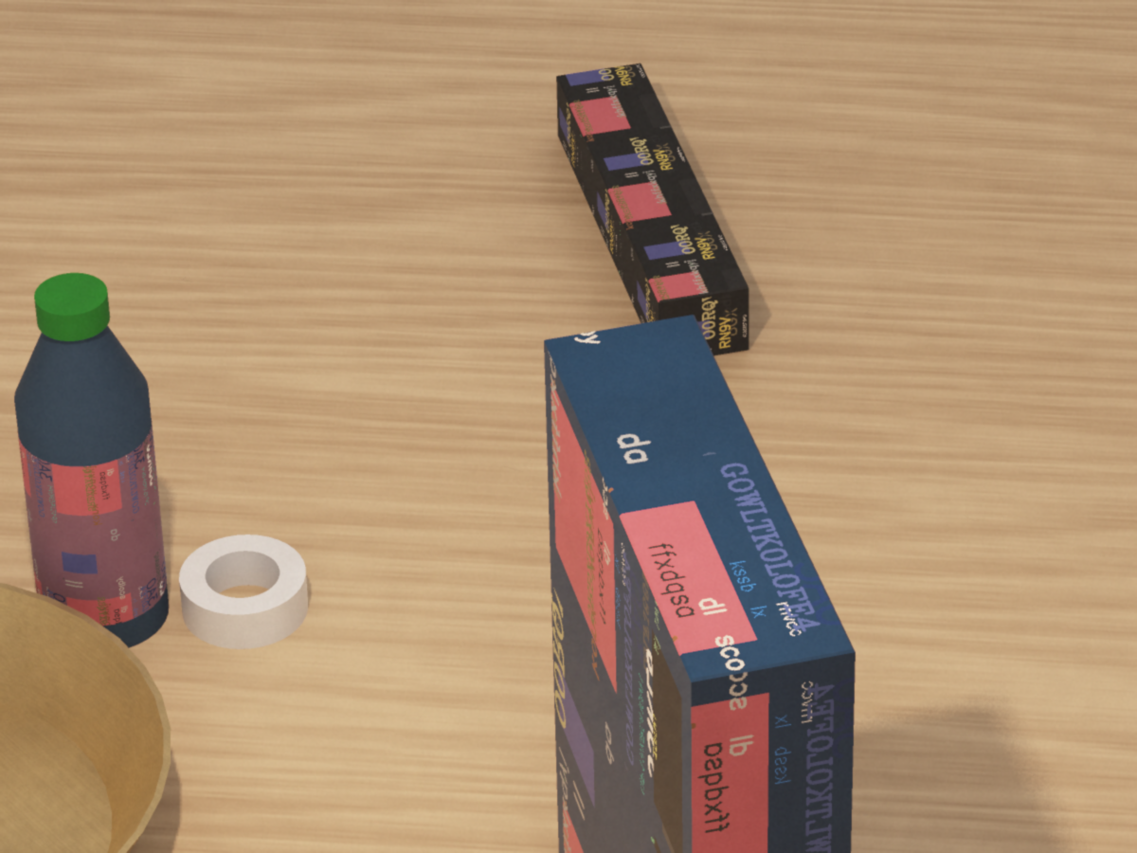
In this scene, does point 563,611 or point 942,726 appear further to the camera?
point 942,726

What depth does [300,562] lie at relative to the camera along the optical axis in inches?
78.25

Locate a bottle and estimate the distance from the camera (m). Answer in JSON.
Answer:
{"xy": [90, 465], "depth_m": 1.911}

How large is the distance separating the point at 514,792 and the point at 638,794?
28.3 cm

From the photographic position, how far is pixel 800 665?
1505mm

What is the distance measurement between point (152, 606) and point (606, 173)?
1.150 feet

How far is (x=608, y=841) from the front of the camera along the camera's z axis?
5.539 feet

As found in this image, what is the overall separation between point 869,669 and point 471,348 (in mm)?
289

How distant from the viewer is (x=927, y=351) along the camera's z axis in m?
2.131

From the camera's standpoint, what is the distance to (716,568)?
1.542 meters

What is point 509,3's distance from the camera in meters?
2.377

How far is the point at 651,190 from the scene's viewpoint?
2.175m

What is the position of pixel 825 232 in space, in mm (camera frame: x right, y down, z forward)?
(123, -92, 2209)

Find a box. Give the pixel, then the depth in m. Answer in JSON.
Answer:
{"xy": [651, 205], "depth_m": 2.166}

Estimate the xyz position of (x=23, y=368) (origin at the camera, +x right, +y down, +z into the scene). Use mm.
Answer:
(-251, -27, 2135)

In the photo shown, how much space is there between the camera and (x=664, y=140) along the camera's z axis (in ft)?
7.246

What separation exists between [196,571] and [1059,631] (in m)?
0.369

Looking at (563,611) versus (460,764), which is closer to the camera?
(563,611)

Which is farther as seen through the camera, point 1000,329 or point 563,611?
point 1000,329
